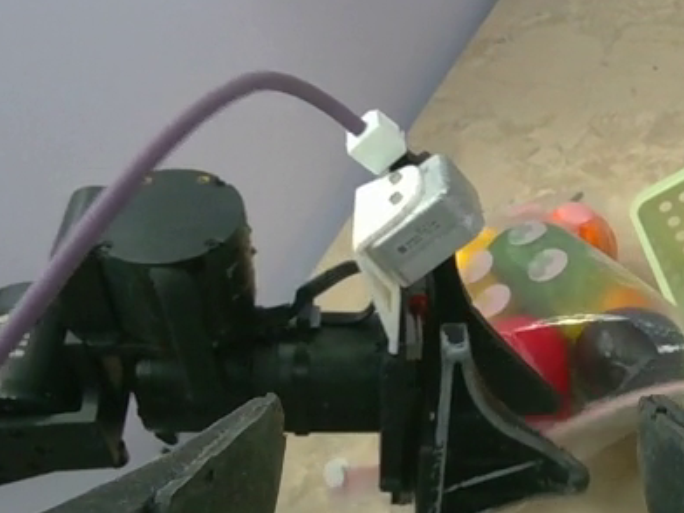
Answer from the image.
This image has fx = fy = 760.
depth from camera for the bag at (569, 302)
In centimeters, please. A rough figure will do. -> 42 cm
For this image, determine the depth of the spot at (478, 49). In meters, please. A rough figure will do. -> 0.91 m
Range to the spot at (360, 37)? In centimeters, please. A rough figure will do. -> 89 cm
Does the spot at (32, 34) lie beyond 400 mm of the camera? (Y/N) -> Y
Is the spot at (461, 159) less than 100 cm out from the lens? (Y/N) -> Y
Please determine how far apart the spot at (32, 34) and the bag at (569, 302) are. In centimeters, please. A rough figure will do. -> 53 cm
